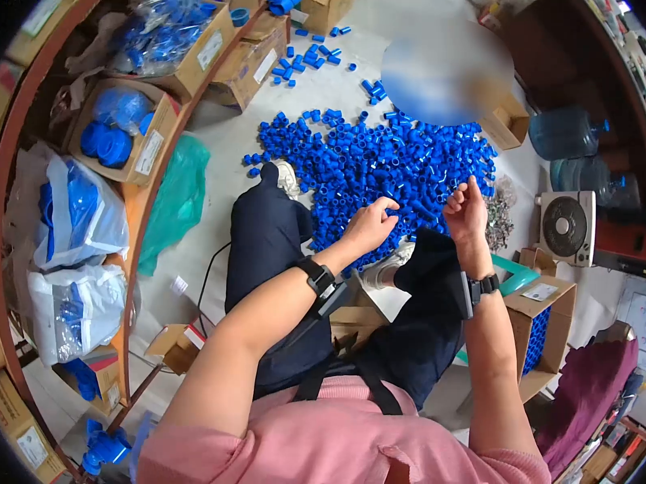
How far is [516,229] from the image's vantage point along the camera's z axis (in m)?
0.921

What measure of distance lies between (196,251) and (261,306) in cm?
64.6

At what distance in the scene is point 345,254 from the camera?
0.362m

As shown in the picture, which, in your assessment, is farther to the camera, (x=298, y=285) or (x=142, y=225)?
(x=142, y=225)

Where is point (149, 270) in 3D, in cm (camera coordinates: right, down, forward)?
(-59.3, 9.5, 69.1)

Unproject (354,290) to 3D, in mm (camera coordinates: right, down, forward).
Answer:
(111, 174, 869)

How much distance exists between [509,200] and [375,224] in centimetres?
93.6

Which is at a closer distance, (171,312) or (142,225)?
(142,225)

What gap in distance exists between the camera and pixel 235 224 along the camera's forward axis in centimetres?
37.0

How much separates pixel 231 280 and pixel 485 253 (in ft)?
1.280

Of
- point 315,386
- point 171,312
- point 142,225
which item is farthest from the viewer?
point 171,312

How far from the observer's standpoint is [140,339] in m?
0.789

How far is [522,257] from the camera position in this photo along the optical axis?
905 mm

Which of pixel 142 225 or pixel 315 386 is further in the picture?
pixel 142 225

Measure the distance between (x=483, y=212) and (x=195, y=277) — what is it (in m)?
0.894

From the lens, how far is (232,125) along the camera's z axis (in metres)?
0.770

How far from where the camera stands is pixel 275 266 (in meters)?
0.354

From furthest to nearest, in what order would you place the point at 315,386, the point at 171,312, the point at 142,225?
the point at 171,312 → the point at 142,225 → the point at 315,386

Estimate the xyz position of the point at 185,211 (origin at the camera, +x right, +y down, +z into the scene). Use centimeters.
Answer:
(-47.7, -10.5, 76.6)

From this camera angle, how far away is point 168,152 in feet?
1.550

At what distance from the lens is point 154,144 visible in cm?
41.5

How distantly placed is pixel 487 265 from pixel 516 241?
3.043 feet

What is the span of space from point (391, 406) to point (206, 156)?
0.858 meters
